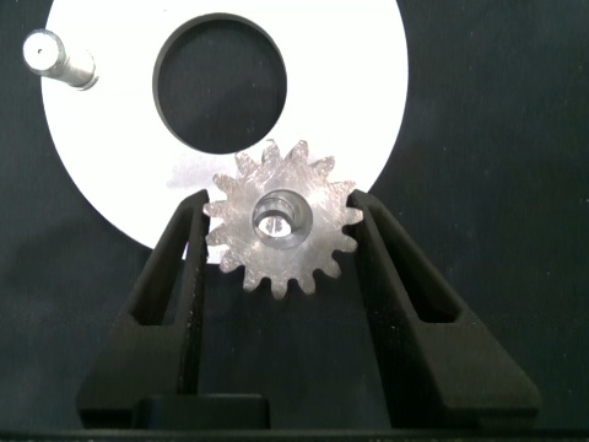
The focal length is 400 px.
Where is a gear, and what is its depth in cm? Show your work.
Pixel: (285, 214)
Endpoints: (242, 177), (337, 277)
Apparent span = sqrt((337 - 242)^2 + (277 - 177)^2) = 138 px
Physical span: about 3.6 cm
Depth = focal length * physical span / apparent span = 400 * 3.6 / 138 = 10.4 cm
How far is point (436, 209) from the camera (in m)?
0.157
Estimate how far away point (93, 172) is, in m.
0.157
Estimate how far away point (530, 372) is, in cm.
16.6
